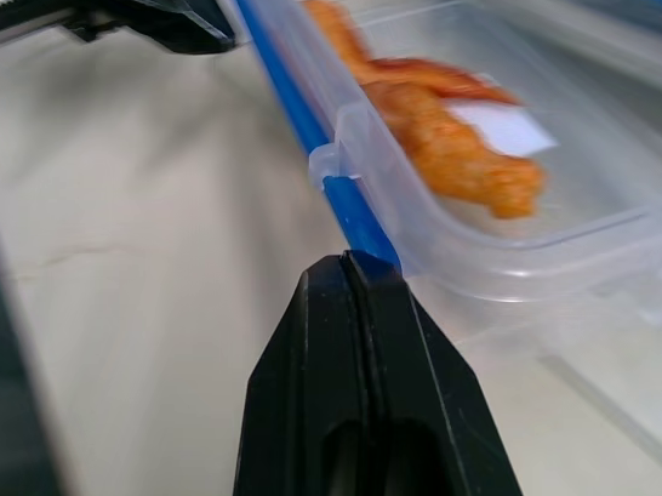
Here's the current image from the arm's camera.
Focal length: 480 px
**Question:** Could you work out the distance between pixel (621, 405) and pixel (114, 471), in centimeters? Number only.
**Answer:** 15.9

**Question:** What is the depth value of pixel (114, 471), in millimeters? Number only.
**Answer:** 147

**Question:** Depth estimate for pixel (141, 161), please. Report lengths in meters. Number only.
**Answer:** 0.227

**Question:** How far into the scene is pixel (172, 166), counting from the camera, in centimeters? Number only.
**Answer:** 22.3

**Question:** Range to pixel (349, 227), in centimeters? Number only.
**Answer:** 10.7

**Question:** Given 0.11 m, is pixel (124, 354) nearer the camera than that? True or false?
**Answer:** false

